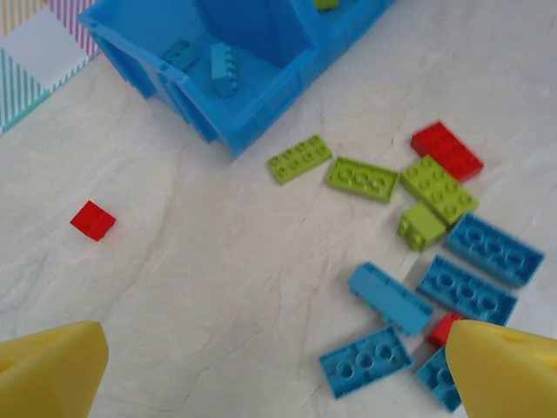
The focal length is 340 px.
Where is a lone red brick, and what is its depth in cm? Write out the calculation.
Pixel: (92, 219)
Opposite edges: (80, 210), (106, 232)
Apparent size = √((106 - 80)² + (232 - 210)²) = 34 px
Actual size ≈ 3.6 cm
Depth = focal length · actual size / apparent size = 340 · 3.6 / 34 = 36.0 cm
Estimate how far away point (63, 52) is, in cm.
53.4
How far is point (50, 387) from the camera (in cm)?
7.1
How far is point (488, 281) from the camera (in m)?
0.276
